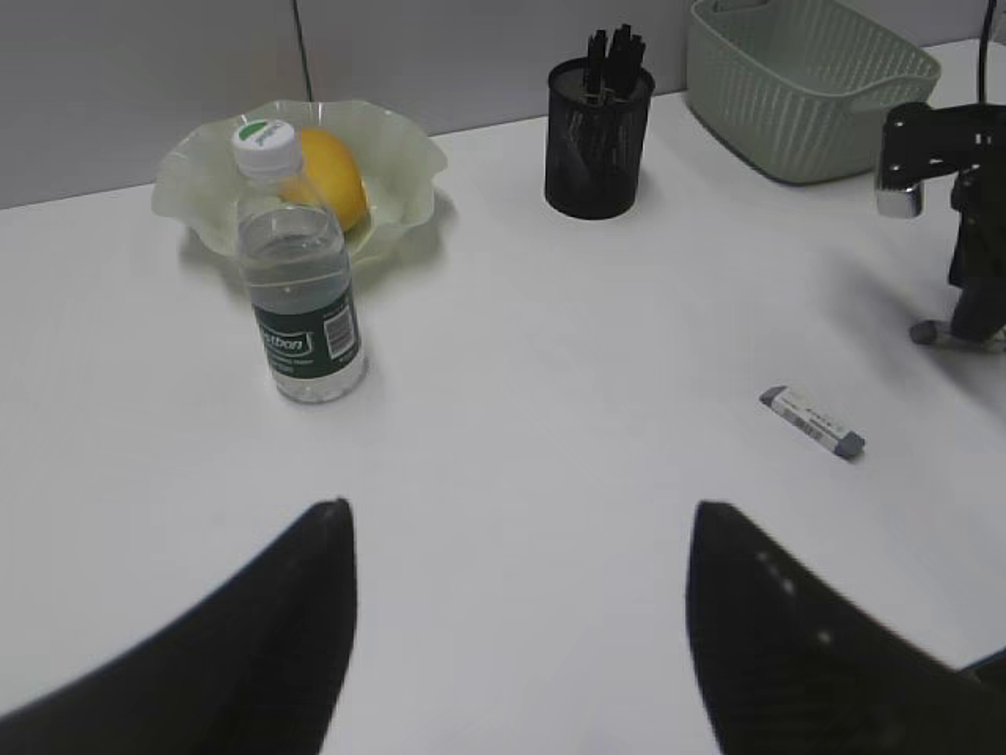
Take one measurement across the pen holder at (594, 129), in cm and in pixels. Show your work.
Physical size ~ 10.0 cm
Opposite edges: (595, 218), (601, 88)
Apparent size = sqrt((601 - 595)**2 + (218 - 88)**2) = 130 px
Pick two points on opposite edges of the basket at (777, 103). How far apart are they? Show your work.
Physical size ~ 21.0 cm
Opposite edges: (689, 92), (929, 92)
Apparent size = 929 - 689 = 240 px
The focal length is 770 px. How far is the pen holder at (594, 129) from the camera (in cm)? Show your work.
Depth = focal length * physical size / apparent size = 770 * 10.0 / 130 = 59.2 cm
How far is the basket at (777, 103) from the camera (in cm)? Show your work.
Depth = focal length * physical size / apparent size = 770 * 21.0 / 240 = 67.4 cm
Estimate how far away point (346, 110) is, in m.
0.649
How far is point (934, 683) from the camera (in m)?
0.072
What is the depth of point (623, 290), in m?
0.570
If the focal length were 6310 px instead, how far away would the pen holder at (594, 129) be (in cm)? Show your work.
Depth = focal length * physical size / apparent size = 6310 * 10.0 / 130 = 485.4 cm
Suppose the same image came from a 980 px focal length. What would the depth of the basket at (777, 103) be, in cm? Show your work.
Depth = focal length * physical size / apparent size = 980 * 21.0 / 240 = 85.8 cm
